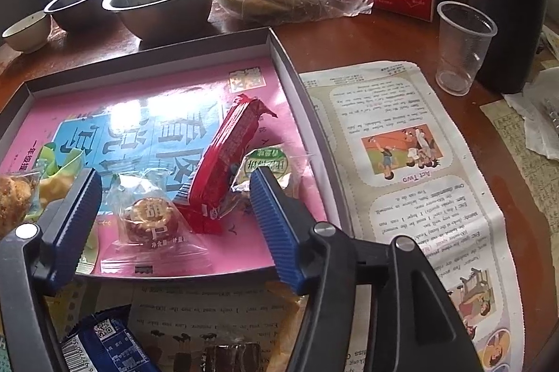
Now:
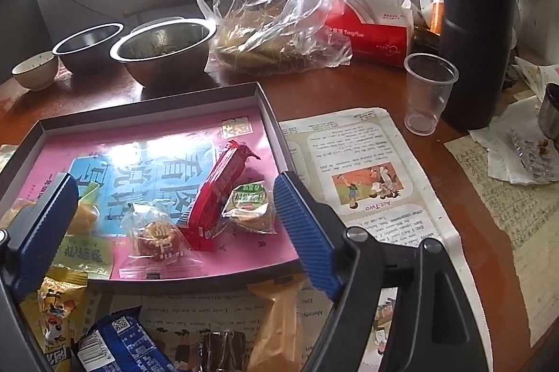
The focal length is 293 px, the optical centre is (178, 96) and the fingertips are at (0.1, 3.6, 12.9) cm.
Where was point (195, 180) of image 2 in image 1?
[198, 143]
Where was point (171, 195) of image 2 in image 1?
[169, 163]
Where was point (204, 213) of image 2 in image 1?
[208, 186]
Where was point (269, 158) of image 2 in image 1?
[288, 115]
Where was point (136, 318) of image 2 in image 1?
[123, 321]
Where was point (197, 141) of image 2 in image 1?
[200, 97]
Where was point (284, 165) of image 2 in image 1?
[307, 124]
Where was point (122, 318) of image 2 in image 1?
[106, 322]
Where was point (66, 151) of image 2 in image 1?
[53, 114]
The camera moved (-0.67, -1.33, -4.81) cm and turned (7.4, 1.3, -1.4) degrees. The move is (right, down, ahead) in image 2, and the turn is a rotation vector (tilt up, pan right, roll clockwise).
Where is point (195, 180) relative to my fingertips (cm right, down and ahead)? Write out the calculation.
Same point in image 1: (198, 143)
Lens distortion: small
With the camera's turn undone = (198, 143) rotated by (-7.4, -1.3, 1.4) degrees = (190, 183)
Parallax in x = 190 - 195 = -5 px, too small to triangulate
Estimated depth ≈ 26.7 cm
Right of the camera ≈ 1.6 cm
Down from the camera ≈ 7.9 cm
From the fingertips = (right, down, depth) - fingertips = (1.6, 7.9, 26.7) - (0.1, 3.6, 12.9) = (1.5, 4.3, 13.8) cm
If I closed now, would that point be between the fingertips? no
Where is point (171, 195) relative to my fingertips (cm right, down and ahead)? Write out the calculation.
Same point in image 1: (169, 163)
Lens distortion: small
With the camera's turn undone = (169, 163) rotated by (-7.4, -1.3, 1.4) degrees = (160, 204)
Parallax in x = 160 - 171 = -11 px
Pixels from centre = 160 - 178 = -18 px
Depth = (focal length · move right - pixels from centre · move ahead) / parallax = (293 · (-0.67) - (-18) · (-4.81)) / (-11) = (-196.31 - 86.58) / (-11) = -282.89 / (-11) = 25.7 cm
Right of the camera ≈ -0.6 cm
Down from the camera ≈ 9.1 cm
From the fingertips = (right, down, depth) - fingertips = (-0.6, 9.1, 25.7) - (0.1, 3.6, 12.9) = (-0.7, 5.5, 12.8) cm
If I closed now, would that point be between the fingertips? no
